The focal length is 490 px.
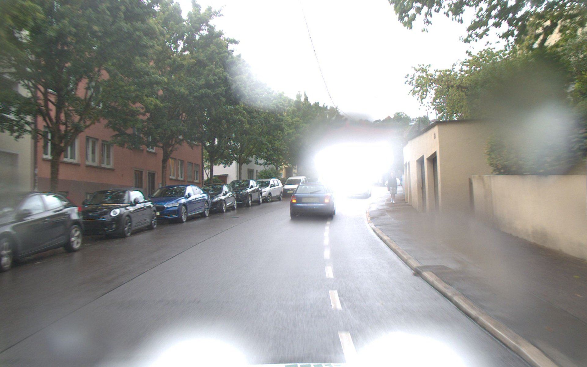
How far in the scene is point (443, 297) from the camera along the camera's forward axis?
6790mm

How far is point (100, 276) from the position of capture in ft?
26.9

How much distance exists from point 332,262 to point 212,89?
52.1 ft

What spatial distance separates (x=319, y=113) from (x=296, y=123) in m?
16.9

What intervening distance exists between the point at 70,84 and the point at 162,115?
14.6 ft

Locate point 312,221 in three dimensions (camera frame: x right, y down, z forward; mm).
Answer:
(541, 1484, 18696)

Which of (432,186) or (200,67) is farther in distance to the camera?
(200,67)

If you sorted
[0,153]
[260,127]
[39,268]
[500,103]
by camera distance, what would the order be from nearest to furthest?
[39,268]
[500,103]
[0,153]
[260,127]

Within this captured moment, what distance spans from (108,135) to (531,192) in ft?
73.6

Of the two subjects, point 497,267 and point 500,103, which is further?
point 500,103

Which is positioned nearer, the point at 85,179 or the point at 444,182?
the point at 444,182

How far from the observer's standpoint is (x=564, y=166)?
855cm

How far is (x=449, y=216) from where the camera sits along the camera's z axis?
16465 millimetres

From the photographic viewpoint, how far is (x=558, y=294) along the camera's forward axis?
610 cm

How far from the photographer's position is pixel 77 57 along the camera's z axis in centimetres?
1616

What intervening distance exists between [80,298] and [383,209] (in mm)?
19933

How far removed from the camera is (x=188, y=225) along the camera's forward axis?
17980 millimetres

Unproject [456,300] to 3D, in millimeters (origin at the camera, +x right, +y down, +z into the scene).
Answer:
(2016, 1455, 6304)

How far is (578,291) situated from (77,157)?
23102mm

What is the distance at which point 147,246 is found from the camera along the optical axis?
1206 cm

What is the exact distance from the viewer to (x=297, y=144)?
155 ft

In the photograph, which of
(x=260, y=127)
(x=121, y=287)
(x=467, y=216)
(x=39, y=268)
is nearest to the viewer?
(x=121, y=287)

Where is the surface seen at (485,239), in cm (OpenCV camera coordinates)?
(430, 128, 1131)
